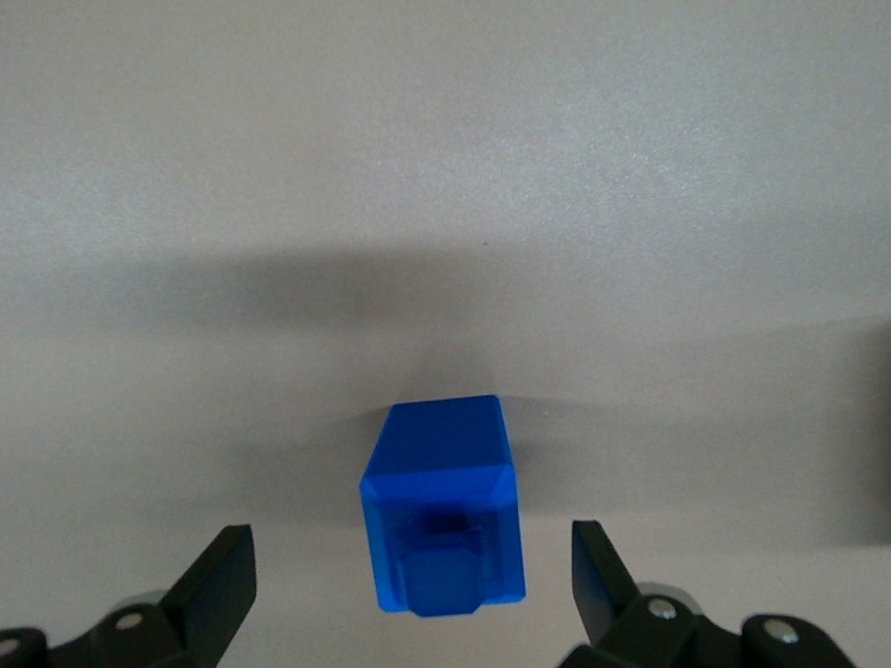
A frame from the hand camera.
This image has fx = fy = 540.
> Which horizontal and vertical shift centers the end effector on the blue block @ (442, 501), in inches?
0.3 in right; 0.1 in up.
